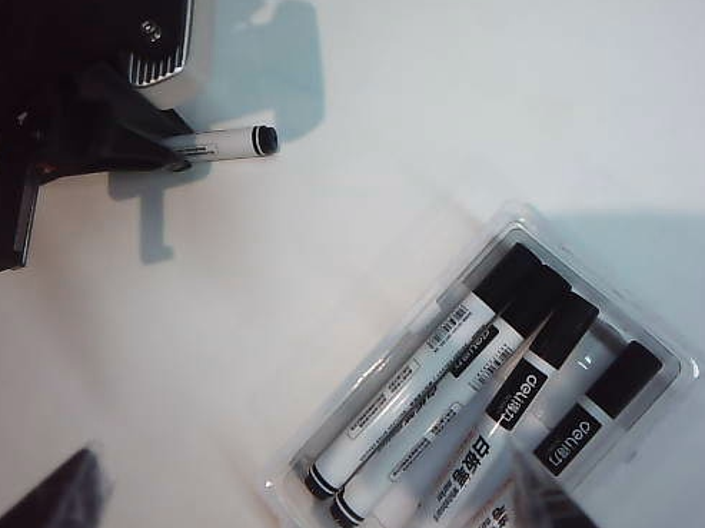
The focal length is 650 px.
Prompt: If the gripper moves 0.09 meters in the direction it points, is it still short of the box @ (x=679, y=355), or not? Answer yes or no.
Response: yes

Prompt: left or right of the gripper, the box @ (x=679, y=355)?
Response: right

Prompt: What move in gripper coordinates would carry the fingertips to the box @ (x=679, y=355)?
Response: 0.140 meters to the right, 0.122 meters down, 0.142 meters forward

